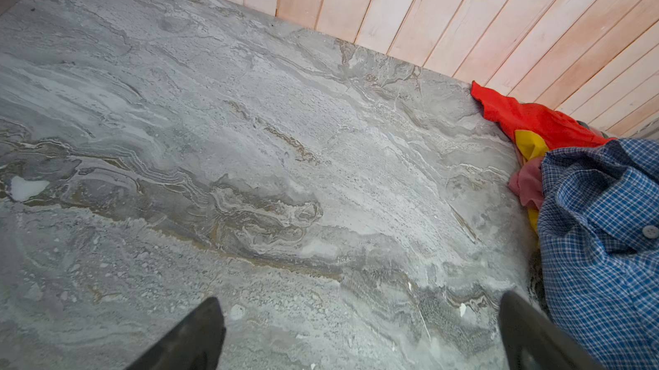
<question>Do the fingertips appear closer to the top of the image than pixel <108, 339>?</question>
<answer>Yes.</answer>
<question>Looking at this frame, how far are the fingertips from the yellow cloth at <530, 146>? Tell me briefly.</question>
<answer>0.444 m, roughly.</answer>
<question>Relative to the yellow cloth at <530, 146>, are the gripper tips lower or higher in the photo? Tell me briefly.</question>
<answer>In the photo, the gripper tips appear lower than the yellow cloth at <530, 146>.</answer>
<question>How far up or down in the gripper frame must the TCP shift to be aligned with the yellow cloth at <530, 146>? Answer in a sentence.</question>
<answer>Move the gripper 0.105 m down.</answer>
